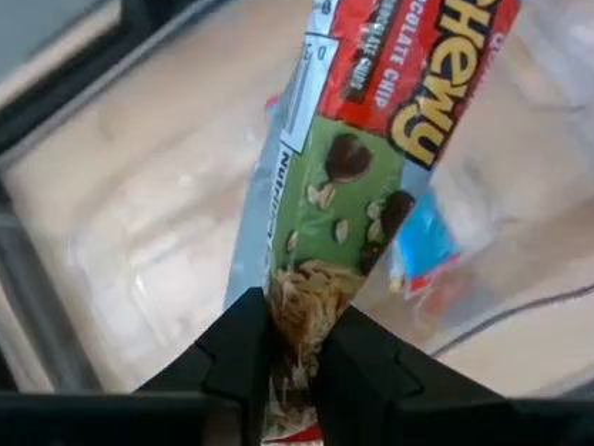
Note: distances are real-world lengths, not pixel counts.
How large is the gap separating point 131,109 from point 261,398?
0.788ft

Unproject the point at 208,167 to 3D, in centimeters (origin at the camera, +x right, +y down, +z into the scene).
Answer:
(-5.2, -3.3, 26.8)

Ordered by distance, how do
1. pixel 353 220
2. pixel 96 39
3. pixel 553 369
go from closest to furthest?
pixel 353 220, pixel 553 369, pixel 96 39

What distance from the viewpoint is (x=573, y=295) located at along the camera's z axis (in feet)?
0.804

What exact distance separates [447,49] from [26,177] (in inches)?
11.39

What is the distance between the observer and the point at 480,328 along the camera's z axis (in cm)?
24.9

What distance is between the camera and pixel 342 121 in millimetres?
72

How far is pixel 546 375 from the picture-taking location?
0.803 feet

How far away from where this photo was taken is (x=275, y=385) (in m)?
0.085

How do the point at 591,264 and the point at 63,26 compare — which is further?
the point at 63,26

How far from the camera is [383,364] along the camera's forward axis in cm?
6.9

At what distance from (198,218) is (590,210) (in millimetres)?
205

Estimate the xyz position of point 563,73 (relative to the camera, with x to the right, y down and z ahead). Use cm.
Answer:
(13.5, -7.6, 25.0)

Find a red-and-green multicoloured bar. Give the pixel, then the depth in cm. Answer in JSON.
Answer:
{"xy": [386, 110], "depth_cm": 7.1}

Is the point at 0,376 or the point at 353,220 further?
the point at 0,376

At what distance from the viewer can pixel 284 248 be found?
0.079 metres

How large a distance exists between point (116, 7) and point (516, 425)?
294 mm

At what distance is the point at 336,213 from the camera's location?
75 mm
